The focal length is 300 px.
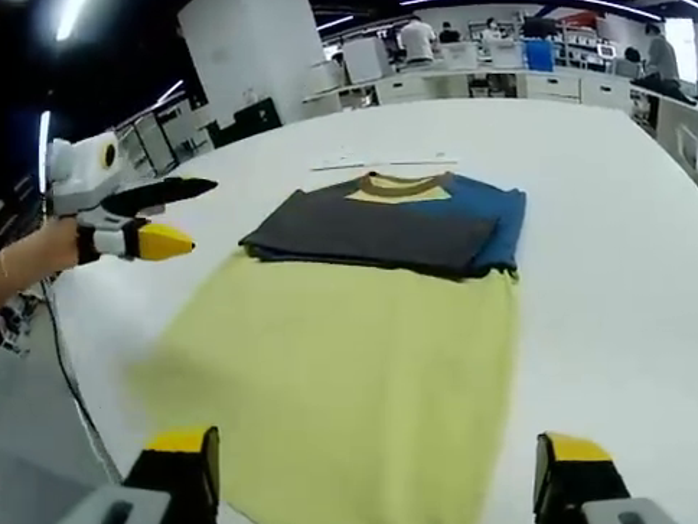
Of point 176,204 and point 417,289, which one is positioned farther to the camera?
point 176,204

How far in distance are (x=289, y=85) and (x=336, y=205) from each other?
9.278 ft

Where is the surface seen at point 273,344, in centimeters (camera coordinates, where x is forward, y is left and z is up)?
(24.8, 6.6, -6.9)

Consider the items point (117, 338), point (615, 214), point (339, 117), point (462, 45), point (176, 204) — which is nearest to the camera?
point (615, 214)

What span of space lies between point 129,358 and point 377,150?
1.798ft

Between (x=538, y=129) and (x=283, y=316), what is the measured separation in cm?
60.8

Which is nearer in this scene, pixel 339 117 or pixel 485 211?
pixel 485 211

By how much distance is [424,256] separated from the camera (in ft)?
0.889

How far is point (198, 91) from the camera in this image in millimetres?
2825

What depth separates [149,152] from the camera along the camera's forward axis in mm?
4905

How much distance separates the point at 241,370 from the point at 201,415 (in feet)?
0.177

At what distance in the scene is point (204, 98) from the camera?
2863mm

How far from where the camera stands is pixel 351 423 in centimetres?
17.3

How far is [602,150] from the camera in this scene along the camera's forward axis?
0.378 metres

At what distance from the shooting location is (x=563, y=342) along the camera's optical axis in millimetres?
166

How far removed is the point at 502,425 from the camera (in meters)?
0.141

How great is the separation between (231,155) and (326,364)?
1.191 metres

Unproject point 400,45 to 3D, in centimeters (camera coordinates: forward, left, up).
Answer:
(362.4, -67.2, 322.9)

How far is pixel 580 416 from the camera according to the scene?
0.124 metres

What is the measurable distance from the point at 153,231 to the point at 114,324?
1.049ft

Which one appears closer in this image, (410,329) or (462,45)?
(410,329)

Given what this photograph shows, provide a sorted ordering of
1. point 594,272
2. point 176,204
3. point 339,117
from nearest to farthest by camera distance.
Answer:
point 594,272, point 176,204, point 339,117

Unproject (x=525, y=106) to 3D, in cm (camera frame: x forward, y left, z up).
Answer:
(67.4, -48.2, 45.8)
